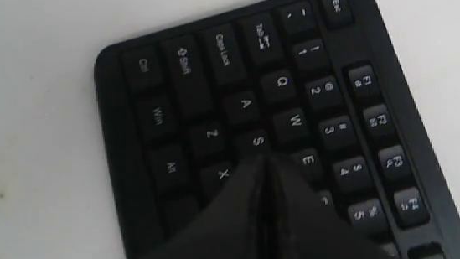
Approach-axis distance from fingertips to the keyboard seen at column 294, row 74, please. approx. 3.1 in
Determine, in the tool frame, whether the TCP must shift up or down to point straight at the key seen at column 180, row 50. up
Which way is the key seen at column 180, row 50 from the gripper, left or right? left
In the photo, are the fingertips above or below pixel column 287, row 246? above
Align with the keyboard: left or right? right
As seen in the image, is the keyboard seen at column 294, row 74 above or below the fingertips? above
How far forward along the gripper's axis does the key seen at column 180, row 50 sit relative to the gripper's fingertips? approx. 3.4 in
